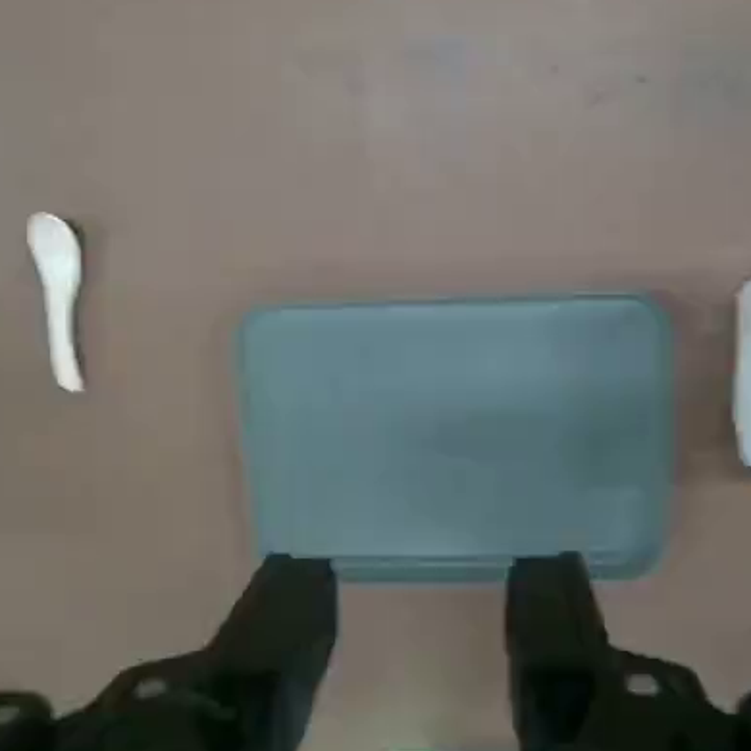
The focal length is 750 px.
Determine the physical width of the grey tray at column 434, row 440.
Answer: approximately 244 mm
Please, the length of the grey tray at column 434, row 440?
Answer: approximately 357 mm
